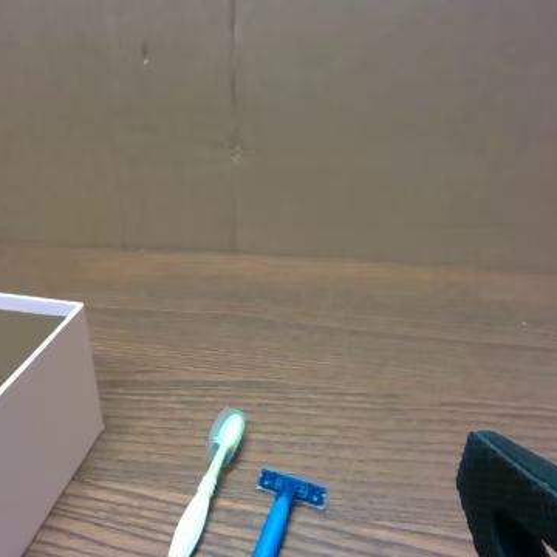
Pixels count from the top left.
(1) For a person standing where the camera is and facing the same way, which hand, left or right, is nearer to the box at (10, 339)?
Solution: Left
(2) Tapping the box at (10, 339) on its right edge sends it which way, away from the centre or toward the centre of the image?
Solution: Away from the centre
